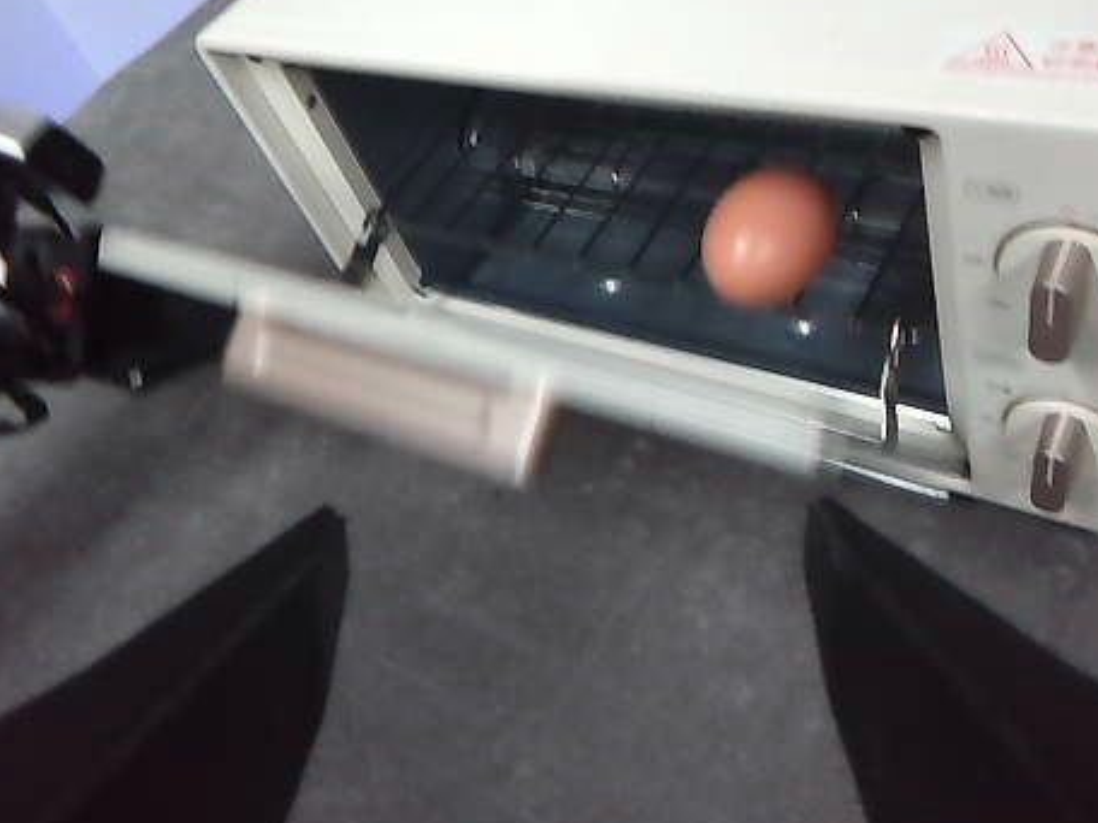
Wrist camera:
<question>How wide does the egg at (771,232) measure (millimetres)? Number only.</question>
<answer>50</answer>
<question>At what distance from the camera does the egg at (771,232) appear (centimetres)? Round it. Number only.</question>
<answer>36</answer>
